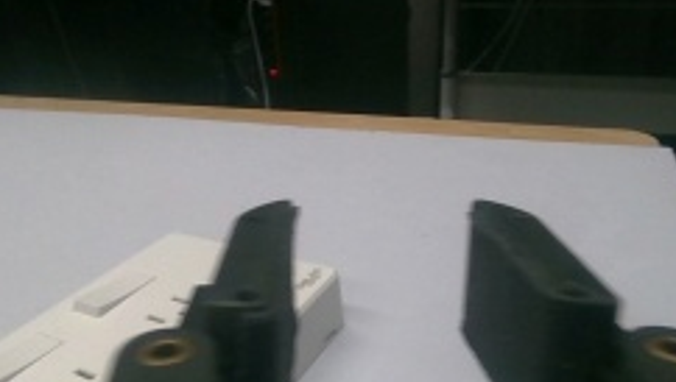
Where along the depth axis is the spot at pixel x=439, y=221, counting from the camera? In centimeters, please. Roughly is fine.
33 cm
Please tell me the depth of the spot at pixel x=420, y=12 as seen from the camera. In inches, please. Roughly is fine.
76 in
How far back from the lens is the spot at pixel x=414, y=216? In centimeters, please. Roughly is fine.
33 cm
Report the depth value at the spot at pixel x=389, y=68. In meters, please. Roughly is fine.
2.08 m
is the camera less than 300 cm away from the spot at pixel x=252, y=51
Yes
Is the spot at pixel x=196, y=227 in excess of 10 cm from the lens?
Yes
